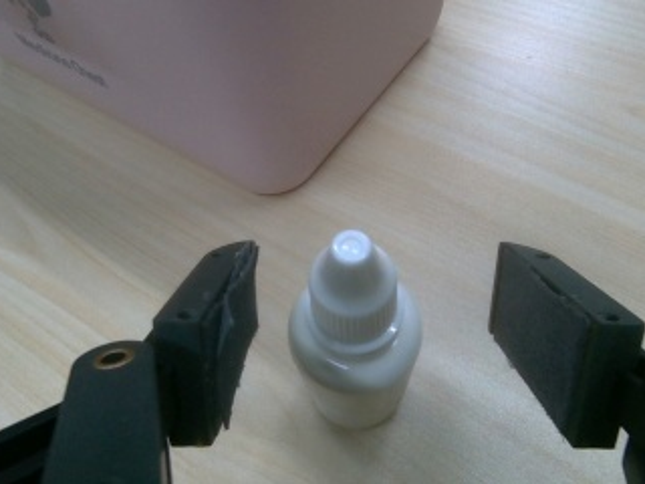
| the small white dropper bottle at x=355, y=337 distance from viewpoint (metres) | 0.10 |
| viewer distance to point x=365, y=458 (metres) | 0.13 |
| viewer distance to point x=271, y=67 (metres) | 0.13 |
| point x=367, y=277 camera depth (metres) | 0.07 |
| distance to point x=119, y=184 minus distance to point x=484, y=253 (metres) | 0.03 |
